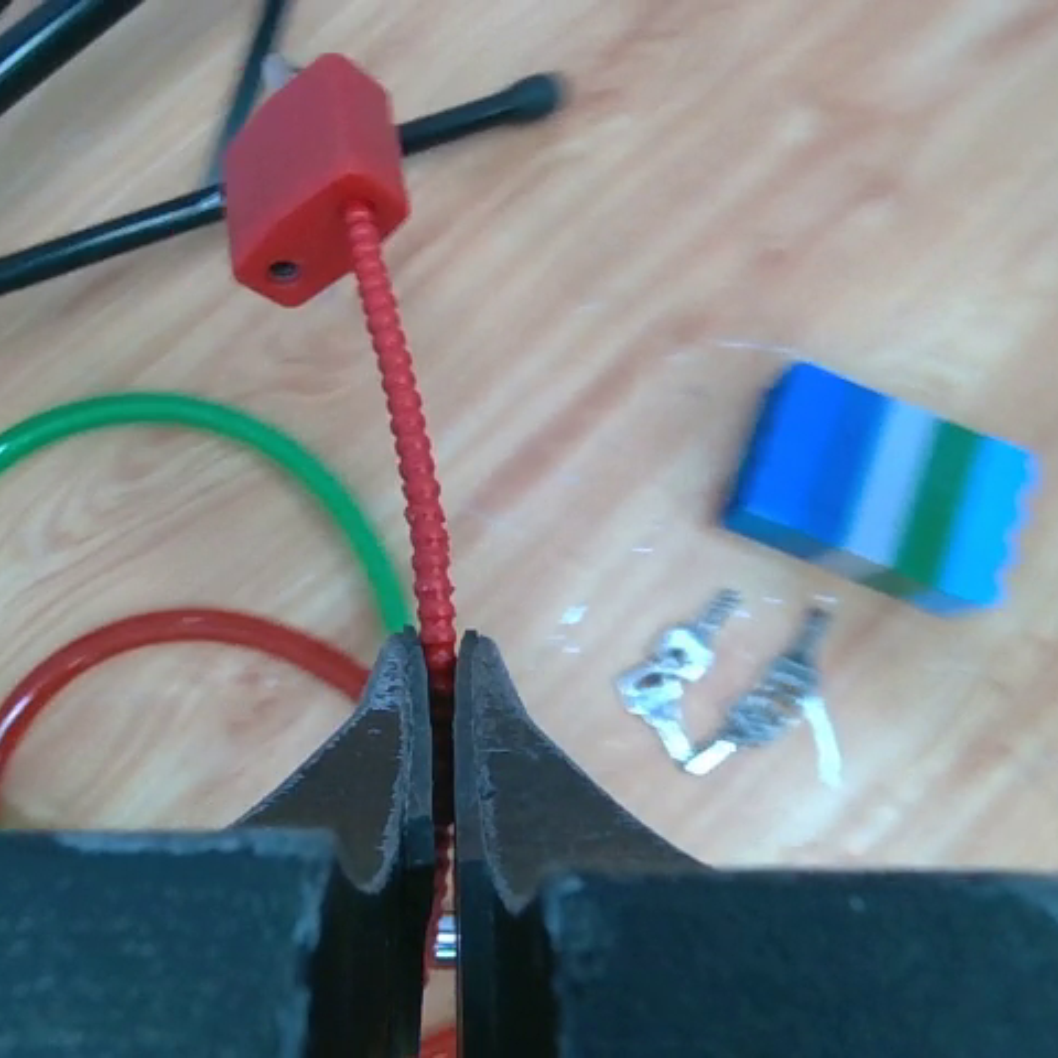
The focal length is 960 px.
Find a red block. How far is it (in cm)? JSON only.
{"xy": [311, 155], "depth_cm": 15.9}
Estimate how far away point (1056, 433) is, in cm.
39.3
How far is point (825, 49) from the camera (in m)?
0.425
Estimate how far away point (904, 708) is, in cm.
36.9
